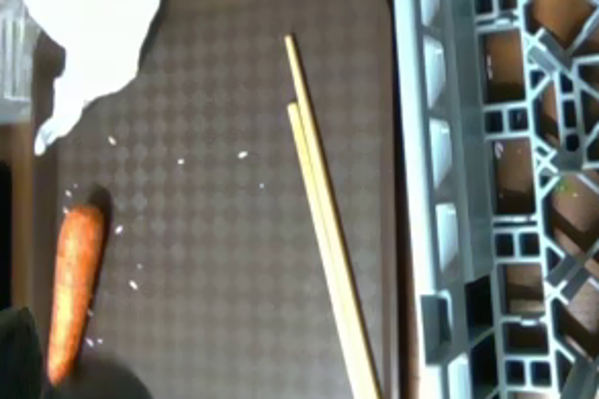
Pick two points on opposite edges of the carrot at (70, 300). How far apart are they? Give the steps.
Real size: about 13.8 cm
Opposite edges: (57, 384), (87, 204)
Size in the image = sqrt((87 - 57)^2 + (384 - 204)^2) = 182 px
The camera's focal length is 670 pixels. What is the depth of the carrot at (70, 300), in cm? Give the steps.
Depth = focal length * real size / size in the image = 670 * 13.8 / 182 = 50.8 cm
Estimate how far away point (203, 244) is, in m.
0.455
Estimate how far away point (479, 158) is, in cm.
35.7
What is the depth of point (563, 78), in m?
0.354
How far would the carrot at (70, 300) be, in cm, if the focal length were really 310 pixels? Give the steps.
Depth = focal length * real size / size in the image = 310 * 13.8 / 182 = 23.5 cm
